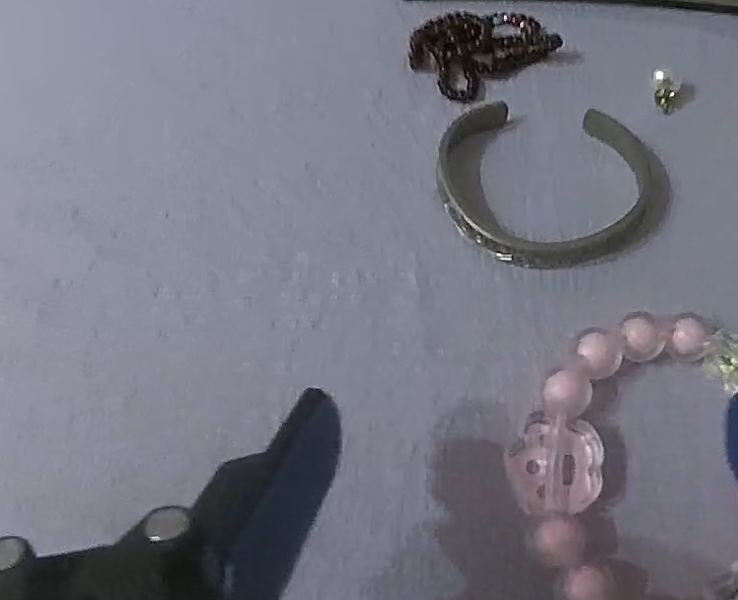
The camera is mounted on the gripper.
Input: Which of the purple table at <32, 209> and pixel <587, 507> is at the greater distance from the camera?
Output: The purple table at <32, 209>.
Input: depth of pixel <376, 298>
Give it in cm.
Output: Approximately 17.2 cm.
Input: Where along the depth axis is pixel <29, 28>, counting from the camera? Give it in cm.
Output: Approximately 28.5 cm.
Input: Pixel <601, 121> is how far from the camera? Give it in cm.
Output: Approximately 19.0 cm.
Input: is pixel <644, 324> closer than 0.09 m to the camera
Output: No.
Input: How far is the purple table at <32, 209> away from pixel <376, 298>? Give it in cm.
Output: Approximately 13.9 cm.
